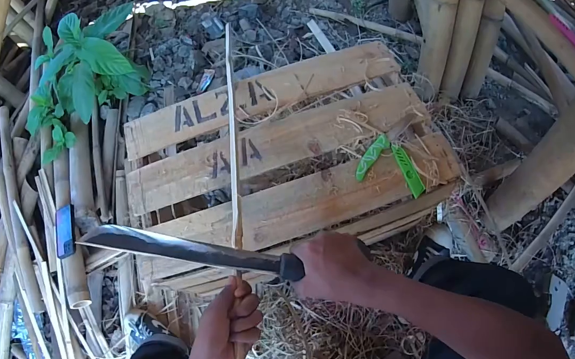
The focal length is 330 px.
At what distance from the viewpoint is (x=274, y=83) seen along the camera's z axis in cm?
64.2

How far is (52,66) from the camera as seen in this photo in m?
0.961

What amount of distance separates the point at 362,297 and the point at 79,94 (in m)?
1.065

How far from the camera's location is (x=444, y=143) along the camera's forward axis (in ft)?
1.871

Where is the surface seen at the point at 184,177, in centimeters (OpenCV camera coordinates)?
(-18.3, -0.4, 56.7)

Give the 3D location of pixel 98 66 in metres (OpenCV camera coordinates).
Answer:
(-0.597, -0.388, 0.897)

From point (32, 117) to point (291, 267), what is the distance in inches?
45.90

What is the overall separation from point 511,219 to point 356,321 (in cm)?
49.6

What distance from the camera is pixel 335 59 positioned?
2.142 ft

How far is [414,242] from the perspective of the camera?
0.842 m

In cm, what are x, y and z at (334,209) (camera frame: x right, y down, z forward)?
(7.8, 4.8, 53.3)

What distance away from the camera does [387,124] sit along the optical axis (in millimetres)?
591

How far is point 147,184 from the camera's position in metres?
0.570

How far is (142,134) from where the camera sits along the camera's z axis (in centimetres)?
61.4

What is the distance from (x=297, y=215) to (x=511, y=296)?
0.360 m

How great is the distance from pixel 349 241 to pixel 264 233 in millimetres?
162

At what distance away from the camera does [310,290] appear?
1.317 ft
